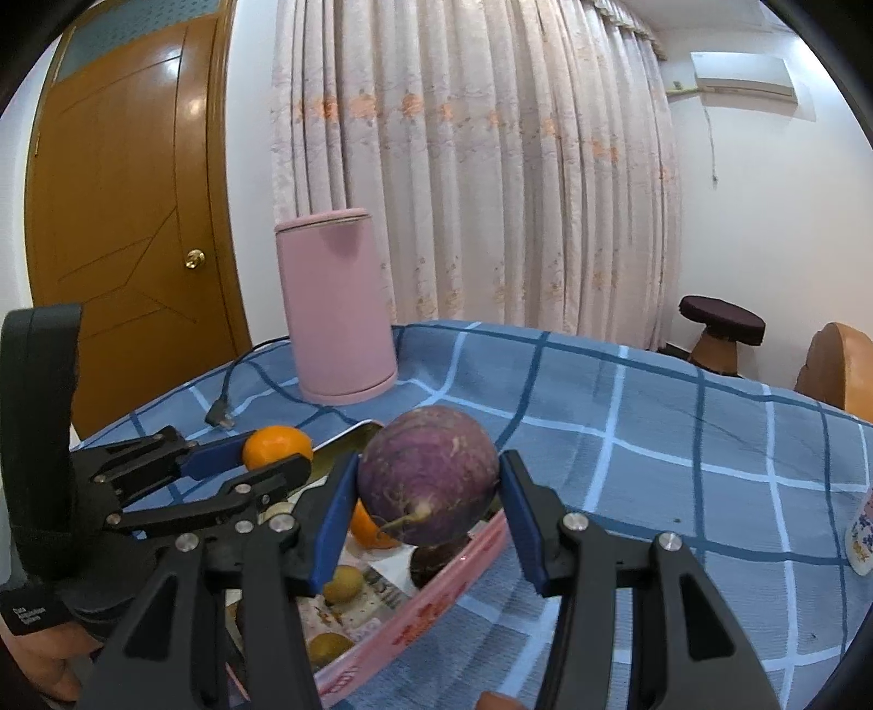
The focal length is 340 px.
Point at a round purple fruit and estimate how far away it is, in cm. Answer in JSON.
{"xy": [429, 483], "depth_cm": 9.3}
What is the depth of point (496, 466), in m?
0.107
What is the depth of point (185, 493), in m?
0.253
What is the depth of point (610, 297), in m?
1.614
